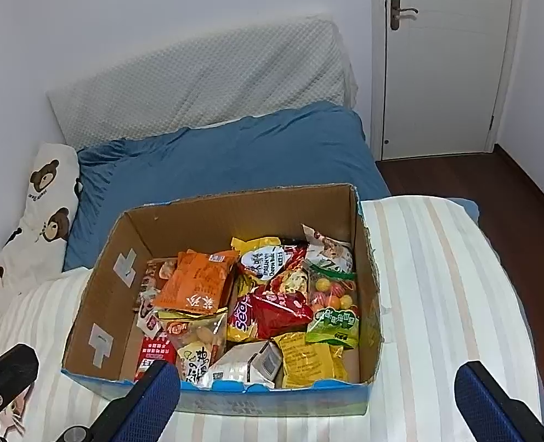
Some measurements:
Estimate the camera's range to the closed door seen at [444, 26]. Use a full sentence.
In camera coordinates, the closed door seen at [444, 26] has a depth of 1156 millimetres.

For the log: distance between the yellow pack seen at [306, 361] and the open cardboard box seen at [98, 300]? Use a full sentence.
The actual distance between the yellow pack seen at [306, 361] and the open cardboard box seen at [98, 300] is close to 270 millimetres.

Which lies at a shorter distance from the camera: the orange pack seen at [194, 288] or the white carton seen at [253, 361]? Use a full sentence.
Depth-wise, of the orange pack seen at [194, 288] and the white carton seen at [253, 361], the nearer is the white carton.

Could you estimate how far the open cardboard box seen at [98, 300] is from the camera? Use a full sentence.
In camera coordinates, the open cardboard box seen at [98, 300] has a depth of 388 millimetres.

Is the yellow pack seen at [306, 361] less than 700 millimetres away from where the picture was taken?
Yes.

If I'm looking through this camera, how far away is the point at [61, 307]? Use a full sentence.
In this image, the depth of the point at [61, 307] is roughly 478 millimetres.

